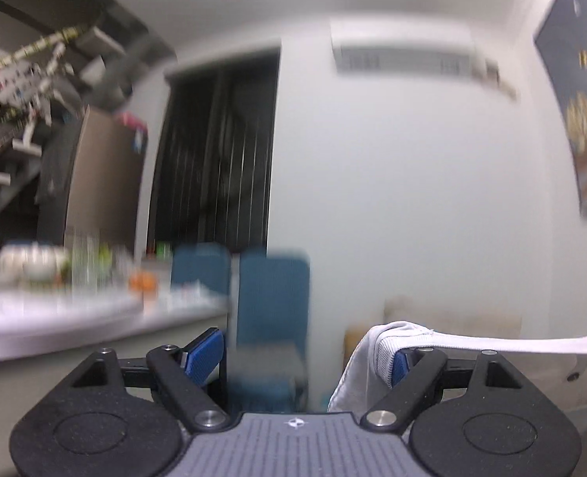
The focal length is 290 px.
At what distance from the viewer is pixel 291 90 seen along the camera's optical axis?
1702 mm

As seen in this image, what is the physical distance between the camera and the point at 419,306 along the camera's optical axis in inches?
52.06

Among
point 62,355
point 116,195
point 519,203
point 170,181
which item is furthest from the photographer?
point 170,181

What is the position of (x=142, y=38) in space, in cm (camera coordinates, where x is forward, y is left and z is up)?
(172.0, 120.7, 165.1)

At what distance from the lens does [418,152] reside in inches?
56.50

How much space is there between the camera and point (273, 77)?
1813mm

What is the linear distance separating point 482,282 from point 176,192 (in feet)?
6.64

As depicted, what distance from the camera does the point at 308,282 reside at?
151.4 centimetres

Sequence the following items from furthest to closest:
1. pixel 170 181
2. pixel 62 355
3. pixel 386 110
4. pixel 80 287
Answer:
pixel 170 181, pixel 386 110, pixel 80 287, pixel 62 355

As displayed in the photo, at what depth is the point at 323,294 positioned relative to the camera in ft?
4.96

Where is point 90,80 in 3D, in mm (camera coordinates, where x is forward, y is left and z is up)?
(1664, 1615, 1311)

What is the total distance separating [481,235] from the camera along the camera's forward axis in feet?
4.23

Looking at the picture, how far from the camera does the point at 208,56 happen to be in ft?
6.37

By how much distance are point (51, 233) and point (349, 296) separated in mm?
1847

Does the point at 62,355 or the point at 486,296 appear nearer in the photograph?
the point at 62,355

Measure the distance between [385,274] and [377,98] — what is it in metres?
1.01

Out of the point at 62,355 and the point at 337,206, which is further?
the point at 337,206

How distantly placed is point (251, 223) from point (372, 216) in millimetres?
705

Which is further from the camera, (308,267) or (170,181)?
(170,181)

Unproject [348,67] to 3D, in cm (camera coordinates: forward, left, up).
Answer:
(156.8, -33.2, 106.2)

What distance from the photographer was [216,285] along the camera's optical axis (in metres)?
1.62

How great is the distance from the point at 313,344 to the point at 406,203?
35.00 inches

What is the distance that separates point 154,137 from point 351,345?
202.9 centimetres
